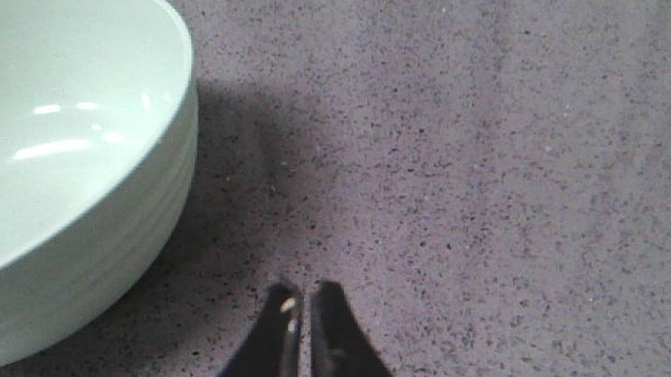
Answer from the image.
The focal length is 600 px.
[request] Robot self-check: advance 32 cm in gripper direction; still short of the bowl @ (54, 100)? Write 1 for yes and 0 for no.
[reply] 0
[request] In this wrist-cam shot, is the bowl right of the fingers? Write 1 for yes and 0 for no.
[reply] 0
